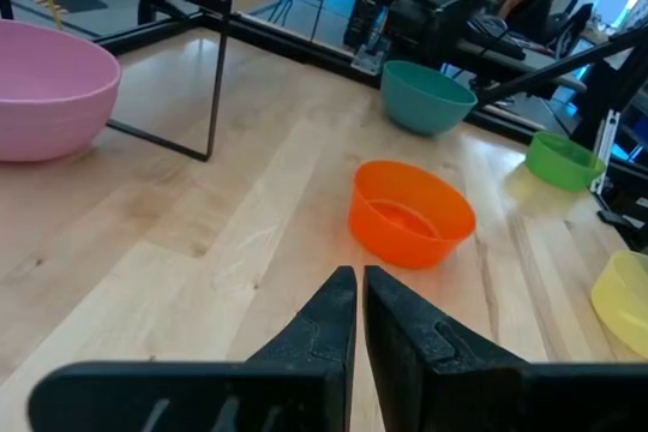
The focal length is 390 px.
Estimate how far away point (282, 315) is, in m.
0.258
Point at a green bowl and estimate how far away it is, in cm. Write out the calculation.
Pixel: (568, 167)
Edges: (530, 146), (594, 179)
Size in pixels = √((594 − 530)² + (179 − 146)²) = 72 px
Physical size ≈ 10.6 cm
Depth = focal length × physical size / size in pixels = 390 × 10.6 / 72 = 57.4 cm
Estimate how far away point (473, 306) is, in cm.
32.1
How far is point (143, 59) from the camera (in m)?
0.510
